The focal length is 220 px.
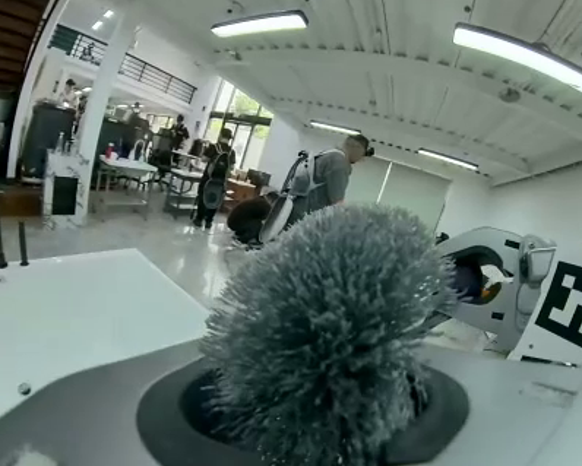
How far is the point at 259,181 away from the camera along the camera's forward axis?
214.62 inches

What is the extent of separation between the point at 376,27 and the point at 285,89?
2685 millimetres

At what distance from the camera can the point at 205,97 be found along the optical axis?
530.1 cm

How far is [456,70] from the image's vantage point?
60.45 inches

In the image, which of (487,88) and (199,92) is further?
(199,92)

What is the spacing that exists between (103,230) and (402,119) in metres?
4.798

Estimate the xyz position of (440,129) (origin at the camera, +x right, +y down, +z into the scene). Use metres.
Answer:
(2.555, -1.765, 3.054)

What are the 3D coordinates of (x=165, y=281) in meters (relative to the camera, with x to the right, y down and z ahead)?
(-0.582, 0.228, 0.952)

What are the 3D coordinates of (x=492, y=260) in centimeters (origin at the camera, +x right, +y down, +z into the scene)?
(18.8, 2.9, 16.1)

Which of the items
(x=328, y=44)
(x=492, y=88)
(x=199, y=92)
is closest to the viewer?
(x=492, y=88)

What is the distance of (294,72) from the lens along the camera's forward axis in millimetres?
3021

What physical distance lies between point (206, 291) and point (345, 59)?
114.83 inches

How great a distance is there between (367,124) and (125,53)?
26.335 feet

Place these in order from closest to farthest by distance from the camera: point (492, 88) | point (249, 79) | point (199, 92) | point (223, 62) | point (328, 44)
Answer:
point (492, 88)
point (328, 44)
point (223, 62)
point (249, 79)
point (199, 92)

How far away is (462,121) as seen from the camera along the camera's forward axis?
2.490m

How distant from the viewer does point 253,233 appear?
124.43 inches

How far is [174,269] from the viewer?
83.69 inches

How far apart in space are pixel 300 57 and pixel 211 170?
200.9 centimetres

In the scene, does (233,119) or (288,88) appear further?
(233,119)

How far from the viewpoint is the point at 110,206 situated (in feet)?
9.383

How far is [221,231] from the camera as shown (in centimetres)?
370.9

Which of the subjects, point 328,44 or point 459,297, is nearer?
point 459,297

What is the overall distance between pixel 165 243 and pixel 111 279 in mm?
1931
